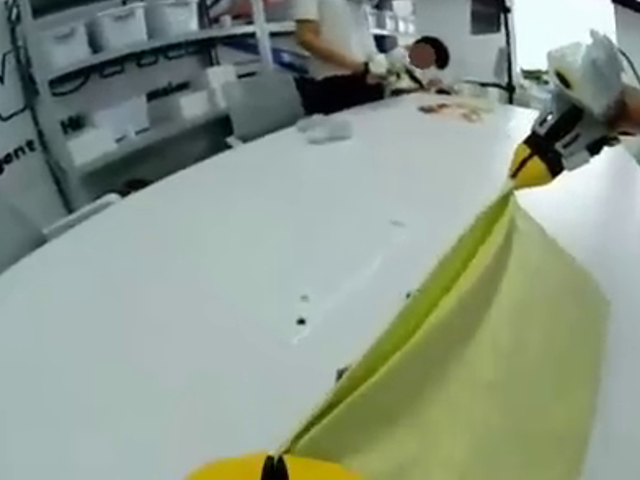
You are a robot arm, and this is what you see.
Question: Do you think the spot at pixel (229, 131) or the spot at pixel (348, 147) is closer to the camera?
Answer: Should be the spot at pixel (348, 147).

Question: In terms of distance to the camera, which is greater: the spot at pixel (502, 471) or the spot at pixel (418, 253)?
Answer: Looks like the spot at pixel (418, 253).

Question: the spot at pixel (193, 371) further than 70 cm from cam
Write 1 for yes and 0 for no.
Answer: 0

